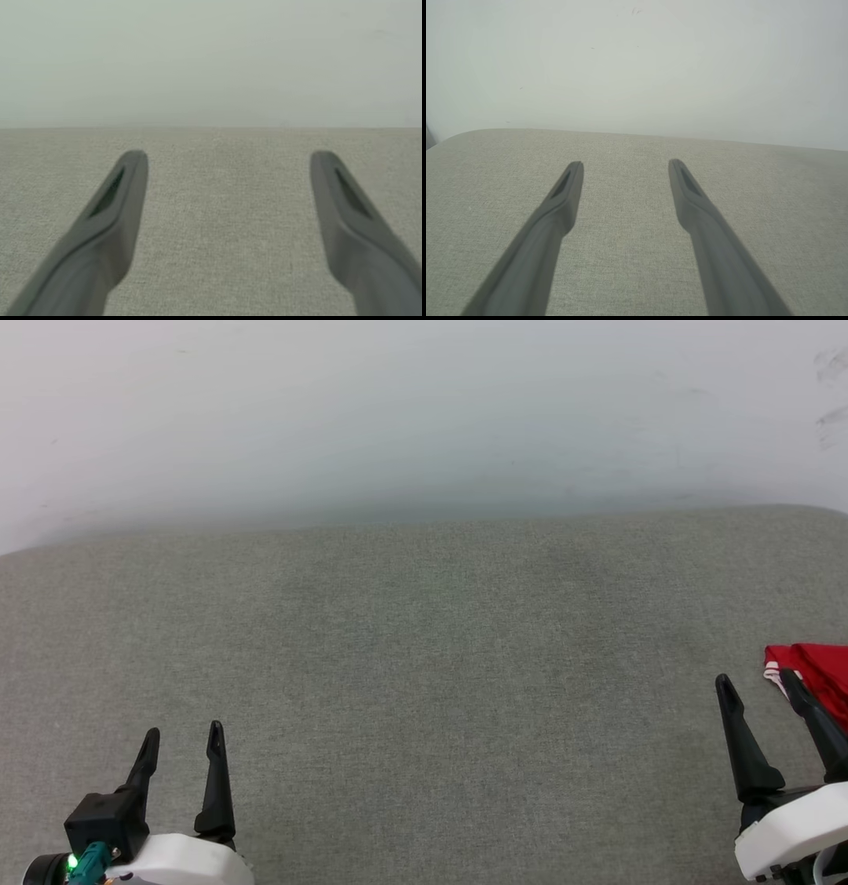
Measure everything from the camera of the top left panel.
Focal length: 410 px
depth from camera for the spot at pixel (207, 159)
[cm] 45.6 centimetres
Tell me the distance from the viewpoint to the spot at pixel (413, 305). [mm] 66 millimetres
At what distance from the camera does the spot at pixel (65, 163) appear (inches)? 18.6 inches
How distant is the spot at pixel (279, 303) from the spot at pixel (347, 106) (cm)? 46.2 centimetres
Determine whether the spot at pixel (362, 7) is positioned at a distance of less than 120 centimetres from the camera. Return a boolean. True
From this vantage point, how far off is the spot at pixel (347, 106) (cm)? 67.1 centimetres
